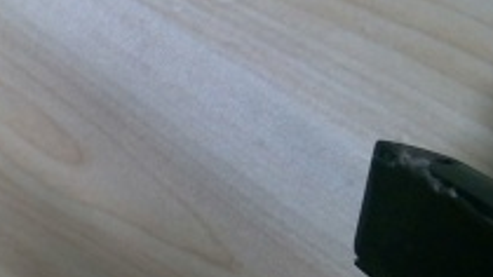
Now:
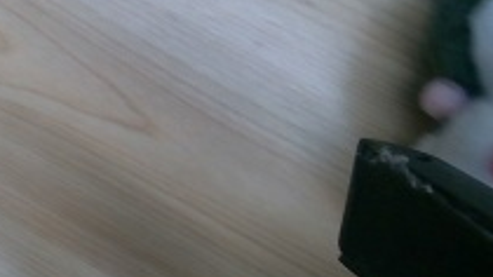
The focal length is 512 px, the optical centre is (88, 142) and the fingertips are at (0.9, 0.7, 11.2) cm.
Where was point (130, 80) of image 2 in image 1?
[214, 210]
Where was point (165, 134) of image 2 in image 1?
[248, 272]
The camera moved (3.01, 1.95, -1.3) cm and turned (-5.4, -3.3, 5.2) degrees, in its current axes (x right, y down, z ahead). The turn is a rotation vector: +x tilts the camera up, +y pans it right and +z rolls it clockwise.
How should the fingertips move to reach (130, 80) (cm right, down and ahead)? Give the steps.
In image 1: (214, 210)
Lens distortion: small
With the camera's turn undone = (214, 210) rotated by (5.4, 3.3, -5.2) degrees = (248, 149)
Disparity in x = 248 - 130 = 118 px
Pixels from centre = 248 - 88 = 160 px
Depth = (focal length * move right - pixels from centre * move ahead) / disparity = (512 * 3.01 - 160 * (-1.3)) / 118 = (1541.12 - (-208)) / 118 = 1749.12 / 118 = 14.8 cm
Right of the camera = (x - centre x) * depth / focal length = (130 - 88) * 14.8 / 512 = 1.2 cm
Down from the camera = (y - centre y) * depth / focal length = (80 - 142) * 14.8 / 512 = -1.8 cm
Offset = (right, down, depth) - fingertips = (1.2, -1.8, 14.8) - (0.9, 0.7, 11.2) = (0.3, -2.5, 3.6) cm
Between the fingers? no
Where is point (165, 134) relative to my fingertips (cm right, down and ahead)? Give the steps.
In image 1: (248, 272)
Lens distortion: small
With the camera's turn undone = (248, 272) rotated by (5.4, 3.3, -5.2) degrees = (287, 208)
Disparity in x = 287 - 165 = 122 px
Pixels from centre = 287 - 88 = 199 px
Depth = (focal length * move right - pixels from centre * move ahead) / disparity = (512 * 3.01 - 199 * (-1.3)) / 122 = (1541.12 - (-258.7)) / 122 = 1799.82 / 122 = 14.8 cm
Right of the camera = (x - centre x) * depth / focal length = (165 - 88) * 14.8 / 512 = 2.2 cm
Down from the camera = (y - centre y) * depth / focal length = (134 - 142) * 14.8 / 512 = -0.2 cm
Offset = (right, down, depth) - fingertips = (2.2, -0.2, 14.8) - (0.9, 0.7, 11.2) = (1.3, -0.9, 3.6) cm
Between the fingers? no
